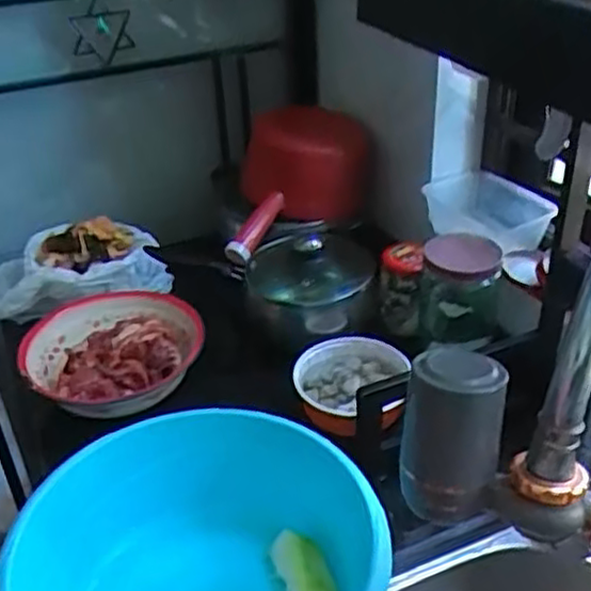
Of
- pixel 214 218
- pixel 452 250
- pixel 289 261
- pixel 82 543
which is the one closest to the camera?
pixel 82 543

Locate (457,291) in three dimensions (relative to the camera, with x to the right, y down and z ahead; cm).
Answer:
(19.5, -0.5, 89.8)

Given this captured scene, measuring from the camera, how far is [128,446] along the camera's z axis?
0.738 meters

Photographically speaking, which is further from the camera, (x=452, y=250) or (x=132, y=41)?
(x=132, y=41)

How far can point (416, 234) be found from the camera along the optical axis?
41.64 inches

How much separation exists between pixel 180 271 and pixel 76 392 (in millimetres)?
301

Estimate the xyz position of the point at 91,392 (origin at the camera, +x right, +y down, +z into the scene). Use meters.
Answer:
(-0.246, 0.116, 0.895)

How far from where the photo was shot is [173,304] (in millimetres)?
1009

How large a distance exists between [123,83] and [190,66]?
12.1cm

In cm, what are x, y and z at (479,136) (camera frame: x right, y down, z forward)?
(25.2, -21.9, 102.0)

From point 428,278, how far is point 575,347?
1.595 ft

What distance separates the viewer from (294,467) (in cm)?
72.9

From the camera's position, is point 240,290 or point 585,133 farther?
point 240,290

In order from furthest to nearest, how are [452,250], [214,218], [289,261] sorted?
1. [214,218]
2. [289,261]
3. [452,250]

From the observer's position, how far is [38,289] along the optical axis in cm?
107.0

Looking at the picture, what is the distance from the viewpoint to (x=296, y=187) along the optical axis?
44.22 inches

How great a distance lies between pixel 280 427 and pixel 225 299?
1.305 ft

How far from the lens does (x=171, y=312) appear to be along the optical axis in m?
1.002

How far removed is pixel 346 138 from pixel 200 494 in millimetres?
598

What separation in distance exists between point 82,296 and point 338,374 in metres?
0.400

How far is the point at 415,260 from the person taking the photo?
995 mm

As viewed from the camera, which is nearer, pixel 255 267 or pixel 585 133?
pixel 585 133

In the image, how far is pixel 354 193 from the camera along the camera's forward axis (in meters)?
1.134
